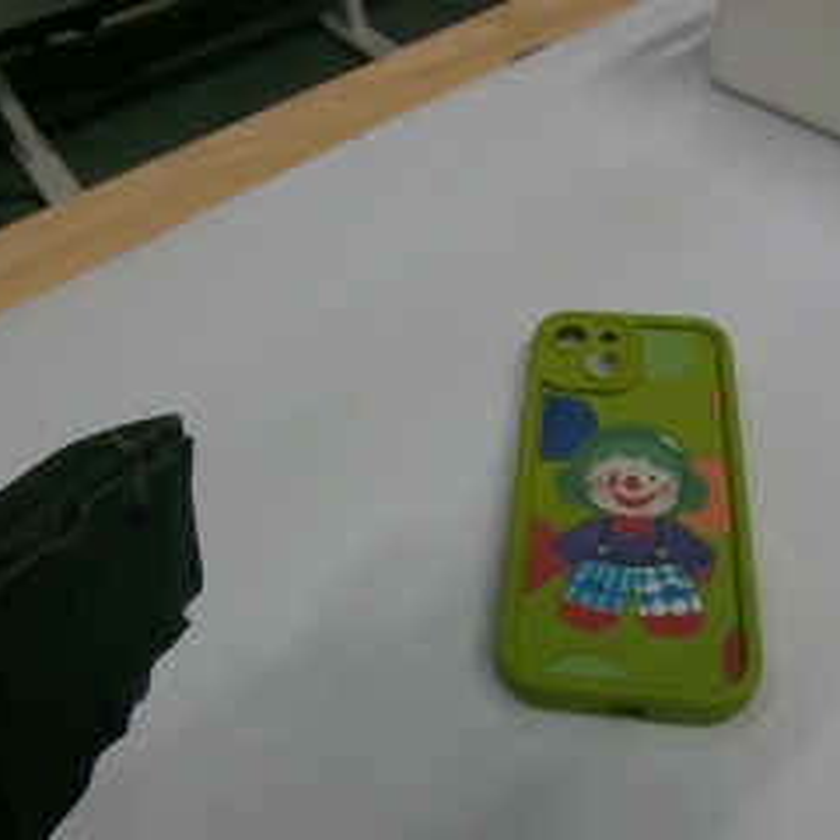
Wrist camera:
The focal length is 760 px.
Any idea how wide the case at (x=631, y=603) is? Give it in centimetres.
7
